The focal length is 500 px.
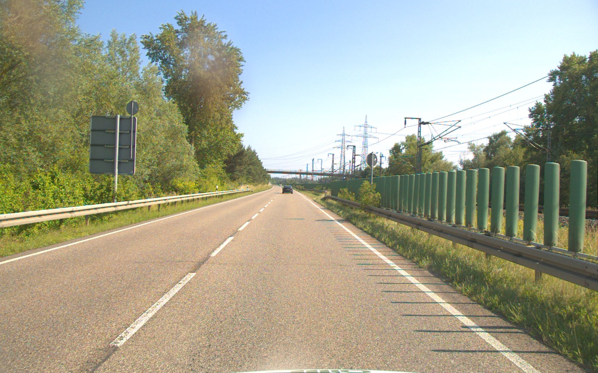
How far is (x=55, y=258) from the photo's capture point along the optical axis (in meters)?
10.1

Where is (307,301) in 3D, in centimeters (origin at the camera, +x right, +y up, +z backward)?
(5, -150, -668)

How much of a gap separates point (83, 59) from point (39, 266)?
53.3 feet

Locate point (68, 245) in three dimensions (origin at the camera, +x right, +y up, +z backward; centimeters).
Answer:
(-577, -144, -1229)

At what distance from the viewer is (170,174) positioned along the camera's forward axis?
167ft

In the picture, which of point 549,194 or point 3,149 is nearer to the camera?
point 549,194

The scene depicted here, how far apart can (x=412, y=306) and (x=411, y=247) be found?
17.8 ft

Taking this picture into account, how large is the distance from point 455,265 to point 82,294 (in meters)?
6.04

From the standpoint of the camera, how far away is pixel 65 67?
20173 mm

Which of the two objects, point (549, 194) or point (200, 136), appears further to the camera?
point (200, 136)

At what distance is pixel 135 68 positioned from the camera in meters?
40.1

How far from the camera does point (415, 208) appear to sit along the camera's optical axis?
15.5 meters

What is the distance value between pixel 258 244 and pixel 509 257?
6.51 metres

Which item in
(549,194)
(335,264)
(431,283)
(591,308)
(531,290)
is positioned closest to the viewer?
(591,308)

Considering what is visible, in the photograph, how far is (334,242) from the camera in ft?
44.9

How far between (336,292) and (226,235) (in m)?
8.18

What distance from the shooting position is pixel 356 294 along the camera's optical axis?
7.19 metres

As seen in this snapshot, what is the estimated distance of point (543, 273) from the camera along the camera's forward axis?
7.78 meters

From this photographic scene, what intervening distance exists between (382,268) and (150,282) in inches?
166

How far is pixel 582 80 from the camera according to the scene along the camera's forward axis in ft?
251

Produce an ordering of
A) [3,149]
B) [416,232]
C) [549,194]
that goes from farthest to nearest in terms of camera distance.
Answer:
[3,149]
[416,232]
[549,194]

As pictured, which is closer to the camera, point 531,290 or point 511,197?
point 531,290

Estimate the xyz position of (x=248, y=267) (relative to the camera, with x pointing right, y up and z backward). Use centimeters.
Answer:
(-103, -149, -938)
